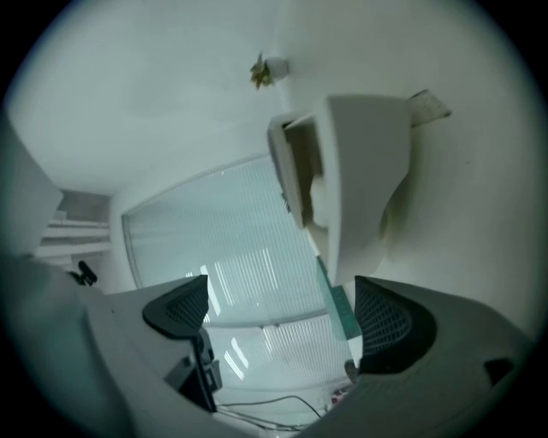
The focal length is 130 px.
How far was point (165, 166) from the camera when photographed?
798 millimetres

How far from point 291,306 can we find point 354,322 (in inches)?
23.81

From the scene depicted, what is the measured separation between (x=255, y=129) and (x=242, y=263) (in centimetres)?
86.2

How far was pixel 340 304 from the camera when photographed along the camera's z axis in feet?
0.87

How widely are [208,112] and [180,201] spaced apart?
2.033 feet

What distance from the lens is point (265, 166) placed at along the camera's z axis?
2.500 ft

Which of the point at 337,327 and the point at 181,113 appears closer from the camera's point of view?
the point at 337,327

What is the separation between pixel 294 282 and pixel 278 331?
1.324ft

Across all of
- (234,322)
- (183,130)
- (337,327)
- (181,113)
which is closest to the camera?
(337,327)

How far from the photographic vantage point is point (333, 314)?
29.1 centimetres

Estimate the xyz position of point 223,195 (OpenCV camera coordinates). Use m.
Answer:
(-0.334, -0.136, 0.781)

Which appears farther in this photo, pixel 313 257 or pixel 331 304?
pixel 313 257

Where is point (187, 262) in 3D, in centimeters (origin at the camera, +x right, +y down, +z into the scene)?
(-63.4, 32.5, 79.3)

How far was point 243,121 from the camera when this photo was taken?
0.74m

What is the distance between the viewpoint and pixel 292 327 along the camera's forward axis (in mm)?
705

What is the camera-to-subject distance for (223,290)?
76.8 cm

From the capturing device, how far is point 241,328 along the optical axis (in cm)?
74.1
